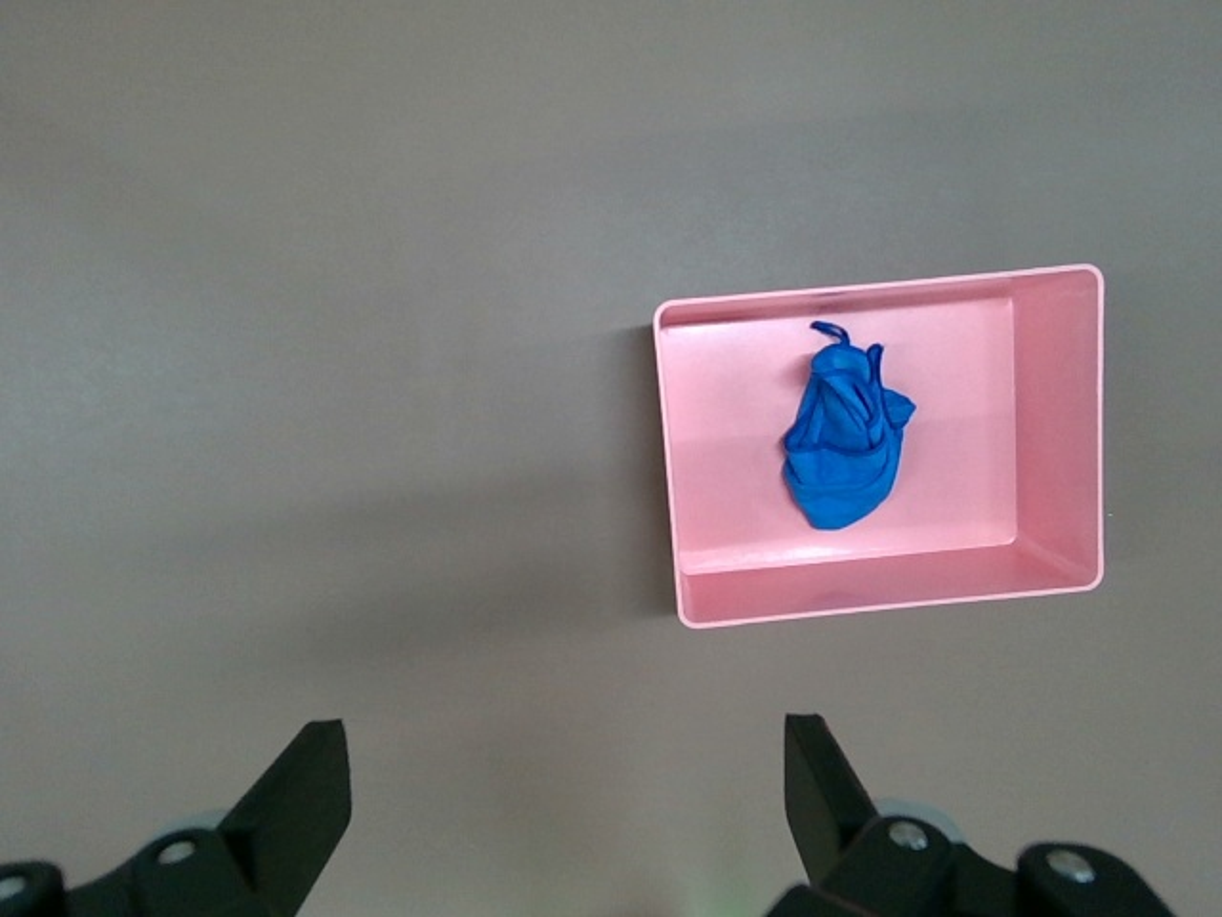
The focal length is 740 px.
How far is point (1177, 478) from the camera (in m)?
0.642
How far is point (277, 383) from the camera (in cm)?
62.3
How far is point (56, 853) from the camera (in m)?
0.686
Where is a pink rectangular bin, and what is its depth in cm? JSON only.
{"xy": [990, 514], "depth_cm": 64.6}
